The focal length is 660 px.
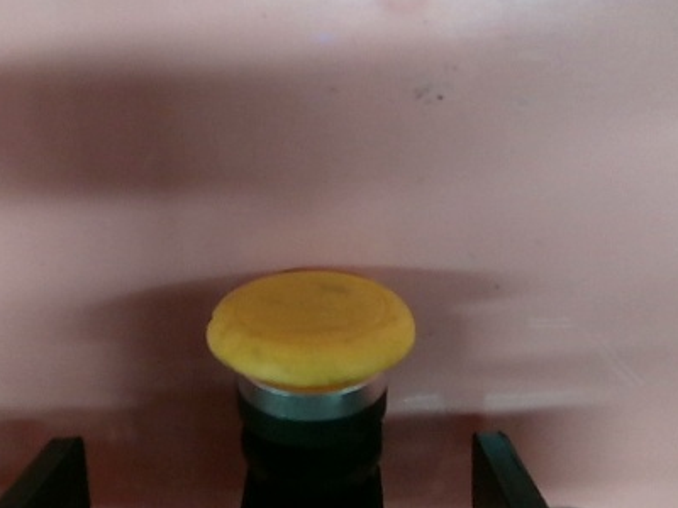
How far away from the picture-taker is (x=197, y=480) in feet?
0.545

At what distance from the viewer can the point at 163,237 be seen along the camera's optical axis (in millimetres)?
143

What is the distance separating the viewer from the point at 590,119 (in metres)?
0.134

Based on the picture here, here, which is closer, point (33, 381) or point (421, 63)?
point (421, 63)

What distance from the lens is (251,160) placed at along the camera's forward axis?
0.137m

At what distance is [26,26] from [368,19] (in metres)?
0.069

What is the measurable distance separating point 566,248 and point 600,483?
0.064 m

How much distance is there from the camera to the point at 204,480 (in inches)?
6.54

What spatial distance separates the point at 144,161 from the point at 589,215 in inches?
3.77

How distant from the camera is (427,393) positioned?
15.7cm

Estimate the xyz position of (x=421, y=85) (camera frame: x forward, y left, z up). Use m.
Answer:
(0.132, -0.017, 0.034)

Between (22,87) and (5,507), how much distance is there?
8.2 centimetres

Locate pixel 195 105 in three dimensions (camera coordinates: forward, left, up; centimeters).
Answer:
(13.3, 3.0, 3.1)

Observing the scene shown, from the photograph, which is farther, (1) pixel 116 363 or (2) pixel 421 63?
(1) pixel 116 363

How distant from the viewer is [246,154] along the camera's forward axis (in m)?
0.137

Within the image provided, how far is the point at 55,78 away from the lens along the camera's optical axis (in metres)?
0.131

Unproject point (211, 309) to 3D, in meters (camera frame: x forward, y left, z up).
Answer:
(0.150, 0.029, -0.012)

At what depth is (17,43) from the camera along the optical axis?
0.128 m

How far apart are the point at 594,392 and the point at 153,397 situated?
0.341 ft

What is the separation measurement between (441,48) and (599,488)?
0.115m

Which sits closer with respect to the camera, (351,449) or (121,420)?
(351,449)
